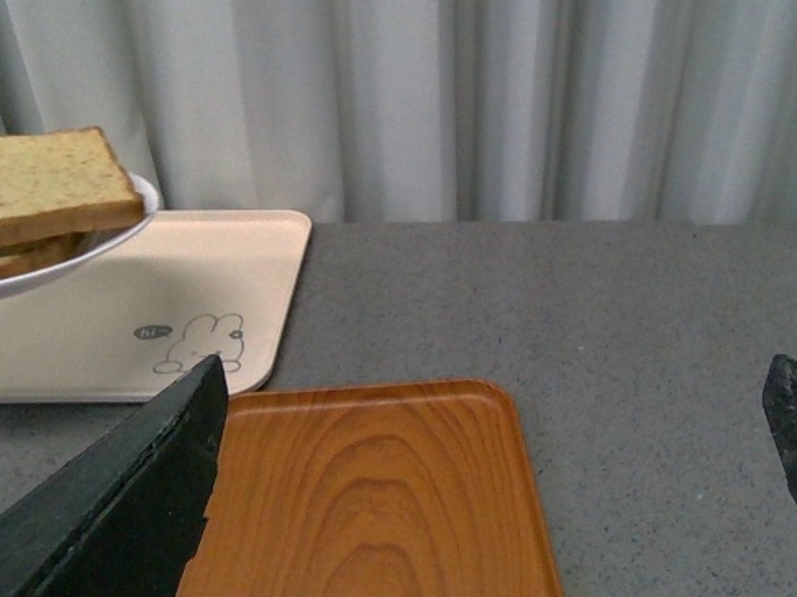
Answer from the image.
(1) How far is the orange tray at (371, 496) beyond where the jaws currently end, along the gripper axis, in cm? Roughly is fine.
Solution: 19
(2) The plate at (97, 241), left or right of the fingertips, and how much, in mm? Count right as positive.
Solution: -224
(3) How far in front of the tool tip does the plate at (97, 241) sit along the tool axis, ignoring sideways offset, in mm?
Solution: 282
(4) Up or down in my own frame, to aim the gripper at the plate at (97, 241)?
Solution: down
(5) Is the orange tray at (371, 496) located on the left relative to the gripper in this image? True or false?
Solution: True
